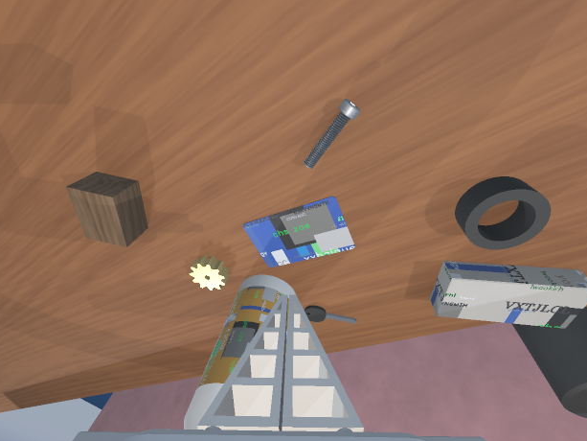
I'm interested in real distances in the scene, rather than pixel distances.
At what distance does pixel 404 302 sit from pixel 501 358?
1.405ft

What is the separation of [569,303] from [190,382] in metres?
1.07

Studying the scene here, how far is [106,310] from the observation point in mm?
340

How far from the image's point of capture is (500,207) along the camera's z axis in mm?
180

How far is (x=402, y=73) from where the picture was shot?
0.15 m

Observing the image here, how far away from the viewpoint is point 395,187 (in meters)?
0.18

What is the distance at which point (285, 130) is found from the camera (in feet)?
0.57

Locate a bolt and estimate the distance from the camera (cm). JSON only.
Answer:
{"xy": [332, 131], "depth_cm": 16.1}

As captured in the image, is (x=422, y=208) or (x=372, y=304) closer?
(x=422, y=208)

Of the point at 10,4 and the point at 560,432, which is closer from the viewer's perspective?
the point at 10,4

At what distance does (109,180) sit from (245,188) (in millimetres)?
113

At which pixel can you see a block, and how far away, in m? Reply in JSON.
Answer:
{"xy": [109, 208], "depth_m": 0.199}

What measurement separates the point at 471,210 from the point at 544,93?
0.07 meters

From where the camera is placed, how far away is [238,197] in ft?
0.69

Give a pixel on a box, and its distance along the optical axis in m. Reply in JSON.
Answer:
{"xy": [511, 293], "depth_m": 0.194}

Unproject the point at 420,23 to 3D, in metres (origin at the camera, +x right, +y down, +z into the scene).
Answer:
(0.066, -0.103, 0.133)

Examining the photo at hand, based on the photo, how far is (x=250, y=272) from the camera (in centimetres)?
25.7

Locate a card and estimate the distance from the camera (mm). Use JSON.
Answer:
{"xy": [301, 233], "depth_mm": 219}

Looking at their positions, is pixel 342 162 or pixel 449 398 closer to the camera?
pixel 342 162

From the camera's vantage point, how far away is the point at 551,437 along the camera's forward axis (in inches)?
15.22

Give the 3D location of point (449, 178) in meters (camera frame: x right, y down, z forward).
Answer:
(0.107, -0.029, 0.175)

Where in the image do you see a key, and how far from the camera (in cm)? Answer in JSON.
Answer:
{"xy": [321, 314], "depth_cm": 27.2}

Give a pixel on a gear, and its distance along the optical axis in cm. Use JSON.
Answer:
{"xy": [209, 272], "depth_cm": 24.9}
